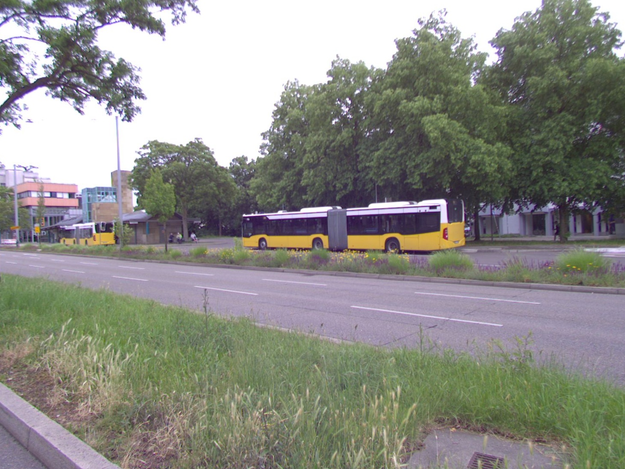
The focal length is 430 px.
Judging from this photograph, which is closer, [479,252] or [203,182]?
[479,252]

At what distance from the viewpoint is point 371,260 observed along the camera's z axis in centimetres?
1756

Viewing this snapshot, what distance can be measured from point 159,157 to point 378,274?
4035 cm

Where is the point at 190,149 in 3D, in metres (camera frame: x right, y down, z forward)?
(-15.56, -10.50, 53.46)

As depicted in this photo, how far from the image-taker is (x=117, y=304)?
7.75 m

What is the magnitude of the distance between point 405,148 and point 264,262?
13.4 meters

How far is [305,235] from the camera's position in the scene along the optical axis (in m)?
30.9

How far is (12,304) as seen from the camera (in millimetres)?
7239

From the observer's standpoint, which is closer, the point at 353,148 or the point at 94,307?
the point at 94,307

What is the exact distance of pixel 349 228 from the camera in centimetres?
2843

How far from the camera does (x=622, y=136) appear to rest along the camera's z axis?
86.3 feet

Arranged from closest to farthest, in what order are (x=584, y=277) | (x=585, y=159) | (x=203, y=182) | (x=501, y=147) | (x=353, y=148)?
(x=584, y=277) → (x=501, y=147) → (x=585, y=159) → (x=353, y=148) → (x=203, y=182)

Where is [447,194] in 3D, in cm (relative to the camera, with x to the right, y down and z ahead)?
(905, -265, 2934)

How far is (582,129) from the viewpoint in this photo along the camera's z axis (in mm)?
27162

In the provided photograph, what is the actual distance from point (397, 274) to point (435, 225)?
30.4 feet

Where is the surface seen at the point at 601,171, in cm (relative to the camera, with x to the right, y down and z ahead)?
(1654, -350, 2551)

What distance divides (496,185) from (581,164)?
5326 mm

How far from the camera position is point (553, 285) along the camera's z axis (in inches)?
479

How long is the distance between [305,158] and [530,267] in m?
21.6

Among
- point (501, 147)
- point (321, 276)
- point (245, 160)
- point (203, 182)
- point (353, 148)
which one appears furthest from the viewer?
point (245, 160)

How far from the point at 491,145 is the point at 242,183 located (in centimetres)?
5731

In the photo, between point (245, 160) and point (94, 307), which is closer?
point (94, 307)

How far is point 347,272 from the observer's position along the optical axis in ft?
56.3
